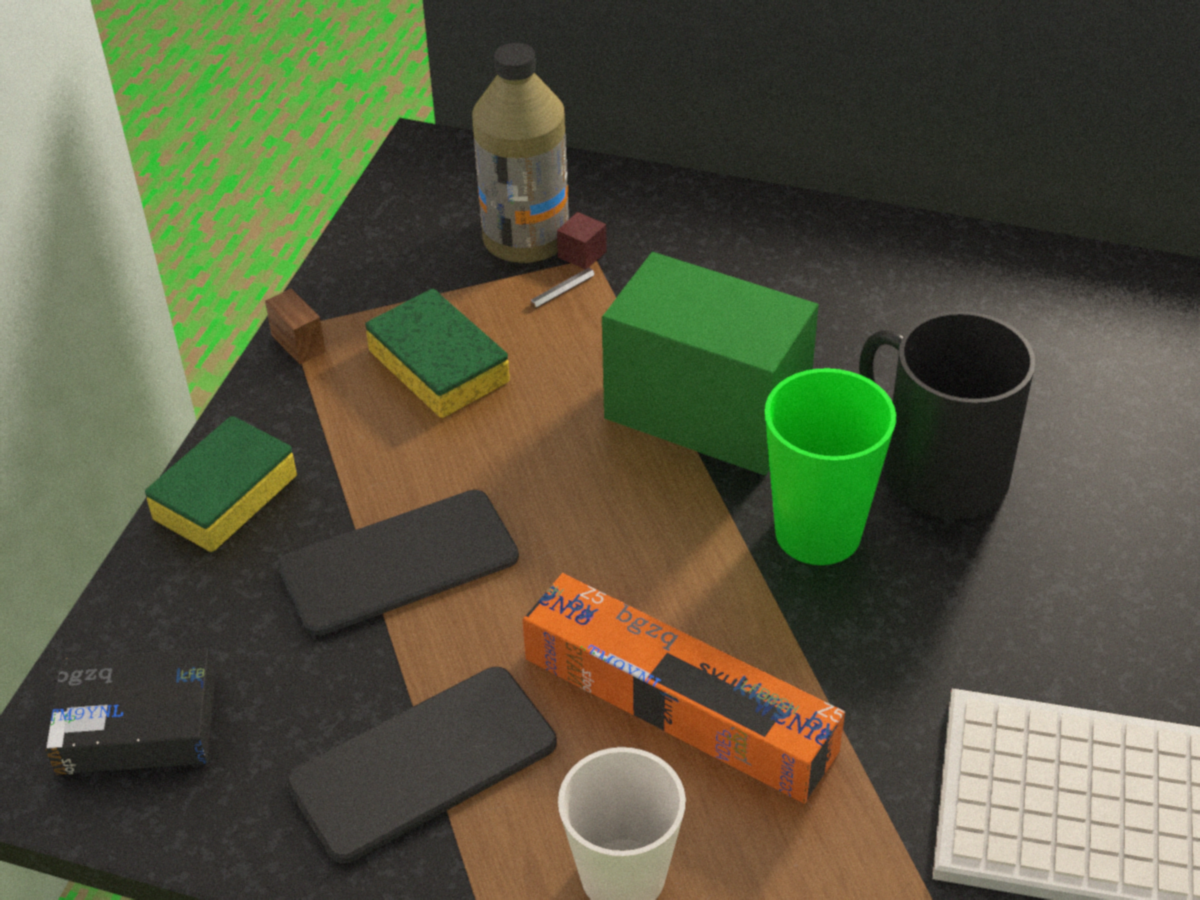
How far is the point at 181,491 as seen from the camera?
1.219 meters

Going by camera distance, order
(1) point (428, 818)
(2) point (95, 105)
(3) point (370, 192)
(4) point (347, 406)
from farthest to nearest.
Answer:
(2) point (95, 105) > (3) point (370, 192) > (4) point (347, 406) > (1) point (428, 818)

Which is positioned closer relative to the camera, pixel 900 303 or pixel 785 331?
pixel 785 331

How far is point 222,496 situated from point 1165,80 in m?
0.802

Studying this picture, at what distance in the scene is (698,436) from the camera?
1.264 metres

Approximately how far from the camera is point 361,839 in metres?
1.050

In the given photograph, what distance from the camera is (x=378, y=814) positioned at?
1.061 m

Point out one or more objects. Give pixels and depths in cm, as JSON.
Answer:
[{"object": "mug", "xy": [950, 433], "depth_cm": 117.2}, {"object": "phone", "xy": [397, 561], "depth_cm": 119.9}]

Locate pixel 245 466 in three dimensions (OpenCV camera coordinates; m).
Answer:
(-0.243, 0.011, 1.234)

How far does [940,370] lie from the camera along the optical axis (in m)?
1.245

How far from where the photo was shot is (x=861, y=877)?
3.396 ft

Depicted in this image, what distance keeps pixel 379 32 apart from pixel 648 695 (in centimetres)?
216.2

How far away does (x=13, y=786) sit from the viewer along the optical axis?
3.579ft

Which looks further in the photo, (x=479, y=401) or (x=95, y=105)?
(x=95, y=105)

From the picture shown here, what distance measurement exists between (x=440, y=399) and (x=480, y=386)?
3.5 cm

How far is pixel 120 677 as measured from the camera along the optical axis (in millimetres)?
1113

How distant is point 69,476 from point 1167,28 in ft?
3.513

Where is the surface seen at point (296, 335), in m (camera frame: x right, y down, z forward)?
(-0.224, -0.084, 1.328)
